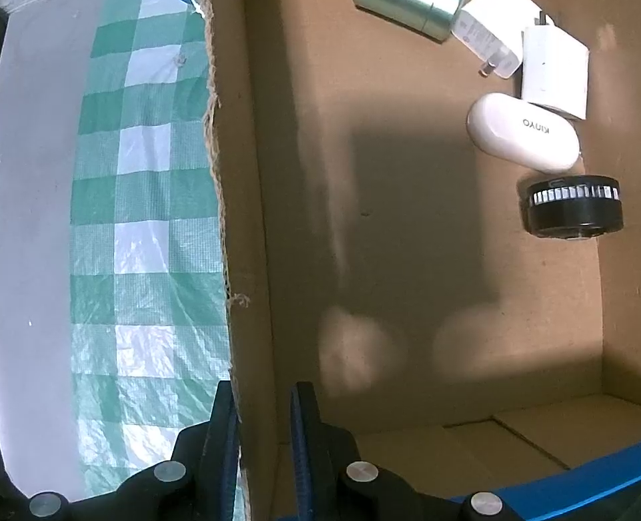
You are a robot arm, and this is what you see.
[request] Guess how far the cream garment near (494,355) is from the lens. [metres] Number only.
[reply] not in the image
[request] What's the 3D distance pixel (491,377) to the white oval case near (525,131) (metres)? Number only.
[reply] 0.14
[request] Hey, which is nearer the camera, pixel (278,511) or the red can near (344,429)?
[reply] not in view
